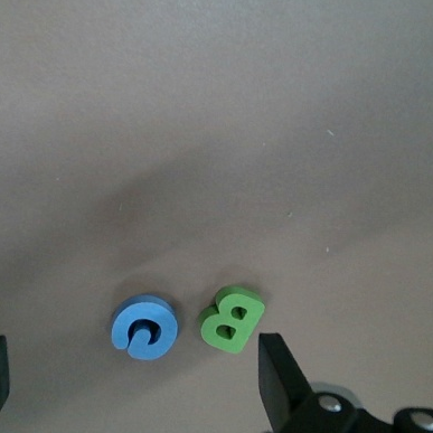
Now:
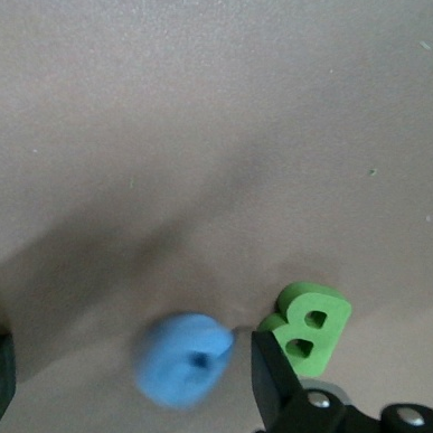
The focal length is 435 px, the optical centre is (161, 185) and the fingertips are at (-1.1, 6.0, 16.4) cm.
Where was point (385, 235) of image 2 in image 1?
[295, 259]
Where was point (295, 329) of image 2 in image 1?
[224, 318]
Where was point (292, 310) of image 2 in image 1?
[223, 304]
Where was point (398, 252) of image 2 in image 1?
[303, 272]
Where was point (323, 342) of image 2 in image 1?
[243, 330]
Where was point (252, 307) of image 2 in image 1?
[195, 298]
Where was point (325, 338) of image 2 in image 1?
[244, 327]
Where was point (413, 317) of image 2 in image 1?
[309, 320]
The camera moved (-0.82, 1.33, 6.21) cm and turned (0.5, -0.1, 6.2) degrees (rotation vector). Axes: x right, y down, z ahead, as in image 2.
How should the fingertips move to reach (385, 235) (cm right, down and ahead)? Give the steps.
In image 1: (295, 259)
Lens distortion: small
With the camera's turn undone = (295, 259) rotated by (-0.5, 0.1, -6.2) degrees = (303, 248)
Disparity in x = 303 - 385 = -82 px
Pixels from centre = 303 - 161 = 142 px
Depth = (focal length × move right - pixels from centre × move ahead) / disparity = (435 × (-0.82) - 142 × 6.21) / (-82) = (-356.7 - 881.82) / (-82) = -1238.52 / (-82) = 15.1 cm
Right of the camera = (x - centre x) × depth / focal length = (385 - 161) × 15.1 / 435 = 7.8 cm
Down from the camera = (y - centre y) × depth / focal length = (235 - 185) × 15.1 / 435 = 1.7 cm
From the fingertips = (right, down, depth) - fingertips = (7.8, 1.7, 15.1) - (-1.1, 6.0, 16.4) = (8.9, -4.3, -1.3) cm
Between the fingers? no
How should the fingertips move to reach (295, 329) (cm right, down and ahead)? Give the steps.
In image 1: (224, 318)
Lens distortion: small
With the camera's turn undone = (224, 318) rotated by (-0.5, 0.1, -6.2) degrees = (239, 315)
Disparity in x = 239 - 295 = -56 px
Pixels from centre = 239 - 161 = 78 px
Depth = (focal length × move right - pixels from centre × move ahead) / disparity = (435 × (-0.82) - 78 × 6.21) / (-56) = (-356.7 - 484.38) / (-56) = -841.08 / (-56) = 15.0 cm
Right of the camera = (x - centre x) × depth / focal length = (295 - 161) × 15.0 / 435 = 4.6 cm
Down from the camera = (y - centre y) × depth / focal length = (329 - 185) × 15.0 / 435 = 5.0 cm
From the fingertips = (right, down, depth) - fingertips = (4.6, 5.0, 15.0) - (-1.1, 6.0, 16.4) = (5.7, -1.0, -1.4) cm
Between the fingers? no
